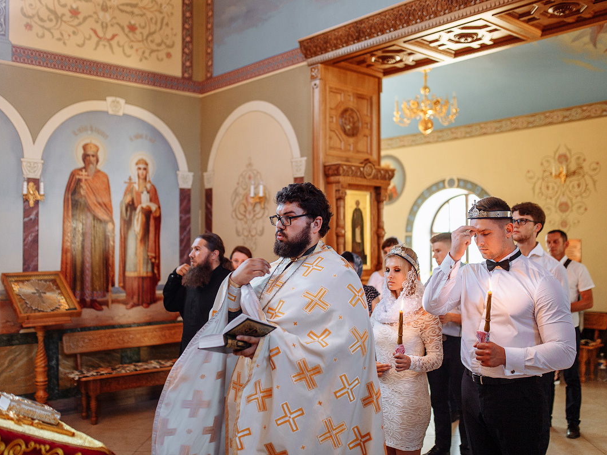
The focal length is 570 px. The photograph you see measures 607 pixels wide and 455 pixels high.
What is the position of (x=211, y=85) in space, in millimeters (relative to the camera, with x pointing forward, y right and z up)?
(7362, -1190, 1843)

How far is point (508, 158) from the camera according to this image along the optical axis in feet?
36.4

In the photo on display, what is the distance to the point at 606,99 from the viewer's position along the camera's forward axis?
31.9ft

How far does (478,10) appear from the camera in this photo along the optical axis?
4.70 meters

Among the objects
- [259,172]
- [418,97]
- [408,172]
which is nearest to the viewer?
[259,172]

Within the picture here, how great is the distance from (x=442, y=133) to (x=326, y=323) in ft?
33.8

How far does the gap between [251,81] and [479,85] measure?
17.4 ft

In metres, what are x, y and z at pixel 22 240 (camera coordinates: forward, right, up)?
(6.11, -3.06, -0.14)

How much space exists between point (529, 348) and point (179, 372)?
1.68 metres

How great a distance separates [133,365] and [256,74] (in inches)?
145

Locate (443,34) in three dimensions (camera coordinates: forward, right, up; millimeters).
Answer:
(5274, 1287, 1778)

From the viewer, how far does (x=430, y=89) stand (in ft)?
35.2

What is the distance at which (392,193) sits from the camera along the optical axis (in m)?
13.3

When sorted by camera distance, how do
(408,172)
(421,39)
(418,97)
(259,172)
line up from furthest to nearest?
(408,172)
(418,97)
(259,172)
(421,39)

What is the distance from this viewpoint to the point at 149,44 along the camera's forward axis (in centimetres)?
711

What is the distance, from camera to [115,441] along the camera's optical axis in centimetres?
537

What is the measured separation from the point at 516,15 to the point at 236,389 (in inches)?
158

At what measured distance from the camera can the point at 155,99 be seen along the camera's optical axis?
7148 mm

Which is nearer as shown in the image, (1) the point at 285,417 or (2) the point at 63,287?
(1) the point at 285,417

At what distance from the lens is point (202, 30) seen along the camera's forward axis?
24.7 ft

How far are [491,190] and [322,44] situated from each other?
6.67 m

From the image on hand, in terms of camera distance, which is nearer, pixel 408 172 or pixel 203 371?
pixel 203 371

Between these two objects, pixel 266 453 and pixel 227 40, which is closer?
pixel 266 453
